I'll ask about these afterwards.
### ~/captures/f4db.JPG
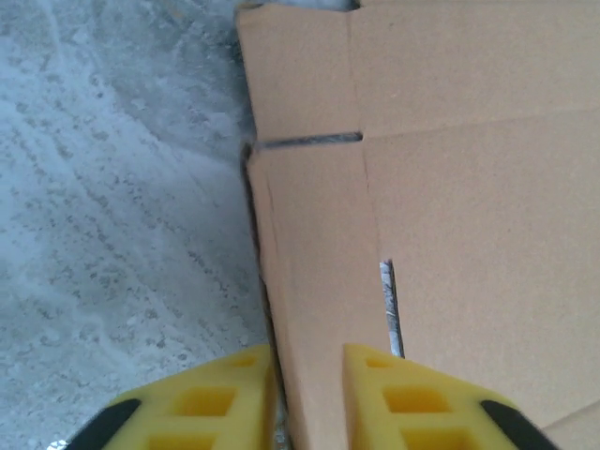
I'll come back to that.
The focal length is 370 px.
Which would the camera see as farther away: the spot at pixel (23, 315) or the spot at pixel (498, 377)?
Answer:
the spot at pixel (498, 377)
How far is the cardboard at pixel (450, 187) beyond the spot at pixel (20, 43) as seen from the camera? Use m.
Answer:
0.080 m
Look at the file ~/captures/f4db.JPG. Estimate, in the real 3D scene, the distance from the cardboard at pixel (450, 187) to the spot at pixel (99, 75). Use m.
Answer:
0.150 m
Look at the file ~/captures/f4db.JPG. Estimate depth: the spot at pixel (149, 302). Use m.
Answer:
0.113 m
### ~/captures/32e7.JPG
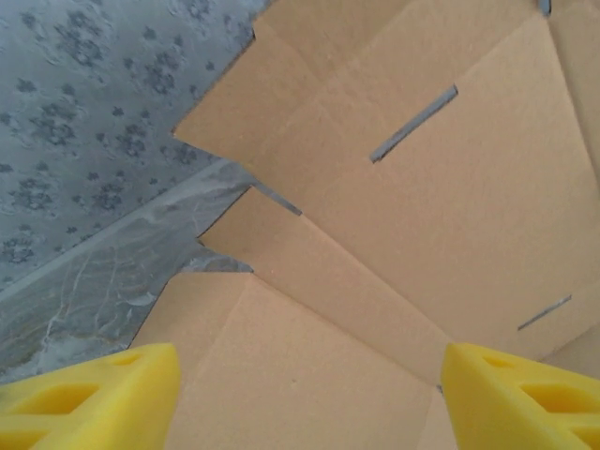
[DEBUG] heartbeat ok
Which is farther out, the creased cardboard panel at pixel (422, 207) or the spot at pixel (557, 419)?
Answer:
the creased cardboard panel at pixel (422, 207)
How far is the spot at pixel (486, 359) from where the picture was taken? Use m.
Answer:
0.079 m
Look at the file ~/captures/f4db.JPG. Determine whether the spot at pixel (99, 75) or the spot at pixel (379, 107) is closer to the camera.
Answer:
the spot at pixel (99, 75)
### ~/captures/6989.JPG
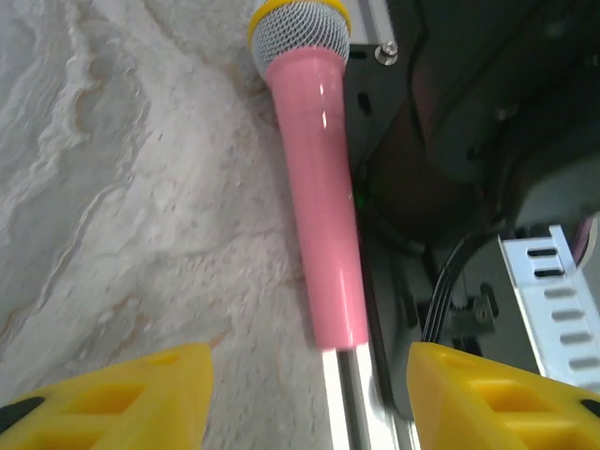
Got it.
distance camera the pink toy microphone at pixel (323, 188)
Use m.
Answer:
0.157 m
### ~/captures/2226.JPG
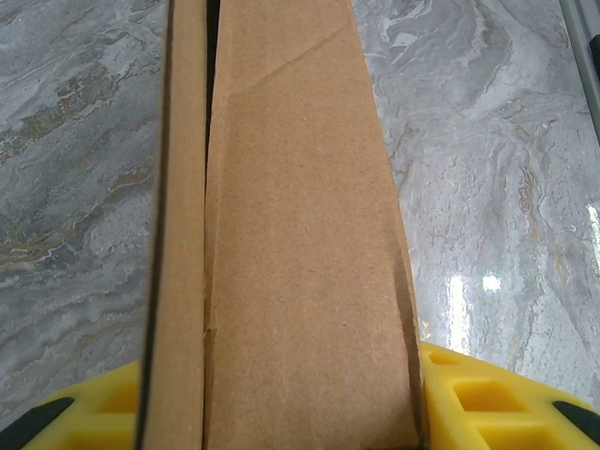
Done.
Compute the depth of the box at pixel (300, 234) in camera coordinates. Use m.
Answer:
0.076 m
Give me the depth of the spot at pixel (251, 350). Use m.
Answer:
0.065 m
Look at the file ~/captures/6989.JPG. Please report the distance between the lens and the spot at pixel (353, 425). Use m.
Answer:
0.149 m
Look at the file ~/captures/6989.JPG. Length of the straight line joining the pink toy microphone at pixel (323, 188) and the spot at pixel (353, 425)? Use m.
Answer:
0.099 m
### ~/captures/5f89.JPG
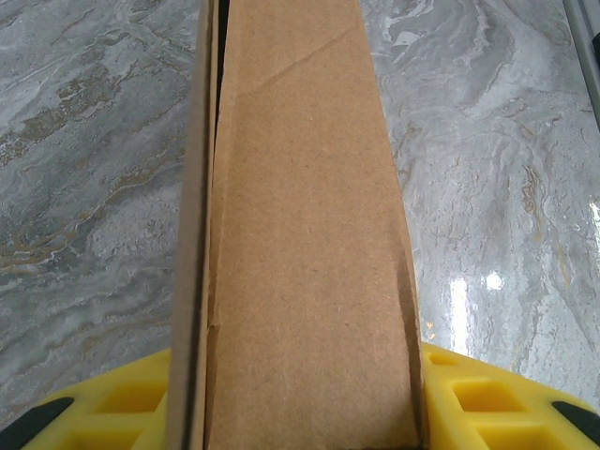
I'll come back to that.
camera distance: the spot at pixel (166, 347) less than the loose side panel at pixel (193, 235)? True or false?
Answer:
false
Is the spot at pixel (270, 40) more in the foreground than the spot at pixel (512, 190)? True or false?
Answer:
true
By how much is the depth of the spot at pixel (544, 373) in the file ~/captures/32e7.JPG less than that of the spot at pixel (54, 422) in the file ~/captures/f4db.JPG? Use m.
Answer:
0.030 m
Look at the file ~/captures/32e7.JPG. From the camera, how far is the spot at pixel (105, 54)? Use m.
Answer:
0.333 m
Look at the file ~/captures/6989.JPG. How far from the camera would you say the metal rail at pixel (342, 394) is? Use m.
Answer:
0.153 m
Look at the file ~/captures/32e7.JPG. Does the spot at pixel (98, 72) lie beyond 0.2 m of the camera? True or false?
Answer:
true
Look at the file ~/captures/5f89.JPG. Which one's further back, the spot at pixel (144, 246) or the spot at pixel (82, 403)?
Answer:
the spot at pixel (144, 246)
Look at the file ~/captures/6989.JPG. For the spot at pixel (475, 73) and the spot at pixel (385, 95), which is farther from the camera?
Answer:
the spot at pixel (385, 95)
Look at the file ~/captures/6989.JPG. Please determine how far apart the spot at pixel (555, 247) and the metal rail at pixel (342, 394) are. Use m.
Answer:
0.139 m
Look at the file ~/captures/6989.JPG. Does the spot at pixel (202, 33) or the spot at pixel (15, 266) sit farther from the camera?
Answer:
the spot at pixel (202, 33)
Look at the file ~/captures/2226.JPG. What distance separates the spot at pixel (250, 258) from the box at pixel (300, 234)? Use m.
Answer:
0.011 m
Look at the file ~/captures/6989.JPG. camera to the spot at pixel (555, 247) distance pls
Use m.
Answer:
0.195 m
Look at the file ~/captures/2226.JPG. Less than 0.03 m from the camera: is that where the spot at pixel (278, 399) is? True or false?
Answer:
false
